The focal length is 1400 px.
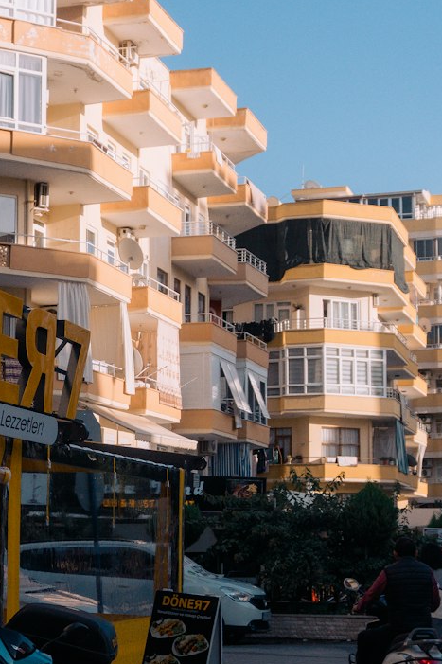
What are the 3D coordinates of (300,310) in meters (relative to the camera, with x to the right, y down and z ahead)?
(3.44, -0.93, 60.82)

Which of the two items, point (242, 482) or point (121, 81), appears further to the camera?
point (242, 482)

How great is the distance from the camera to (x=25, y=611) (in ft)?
26.0

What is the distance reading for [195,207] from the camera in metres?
48.4

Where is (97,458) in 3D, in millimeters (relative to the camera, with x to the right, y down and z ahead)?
(-1150, 1176, 12931)

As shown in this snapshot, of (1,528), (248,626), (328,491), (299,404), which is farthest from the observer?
(299,404)

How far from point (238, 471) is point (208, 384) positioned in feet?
16.0

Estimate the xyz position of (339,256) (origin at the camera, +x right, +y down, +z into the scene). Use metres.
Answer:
(5.09, -3.25, 60.69)

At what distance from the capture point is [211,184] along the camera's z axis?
46929mm

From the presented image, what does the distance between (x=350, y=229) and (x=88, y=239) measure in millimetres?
24712

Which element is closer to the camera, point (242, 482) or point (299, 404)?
point (242, 482)

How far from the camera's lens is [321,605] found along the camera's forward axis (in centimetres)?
2753

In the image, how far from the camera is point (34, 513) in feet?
38.8

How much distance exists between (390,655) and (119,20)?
30.3 metres

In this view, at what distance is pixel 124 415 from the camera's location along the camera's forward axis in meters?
36.9

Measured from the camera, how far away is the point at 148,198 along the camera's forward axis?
39.8 meters

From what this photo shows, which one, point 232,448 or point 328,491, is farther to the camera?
point 232,448

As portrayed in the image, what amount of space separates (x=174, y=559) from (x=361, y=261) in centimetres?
4705

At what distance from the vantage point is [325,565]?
27.7 meters

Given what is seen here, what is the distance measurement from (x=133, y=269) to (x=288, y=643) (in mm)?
17740

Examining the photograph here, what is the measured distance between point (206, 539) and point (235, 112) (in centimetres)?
2350

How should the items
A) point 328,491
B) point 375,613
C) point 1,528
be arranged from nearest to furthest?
point 1,528 < point 375,613 < point 328,491

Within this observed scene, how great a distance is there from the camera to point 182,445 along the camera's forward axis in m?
38.0
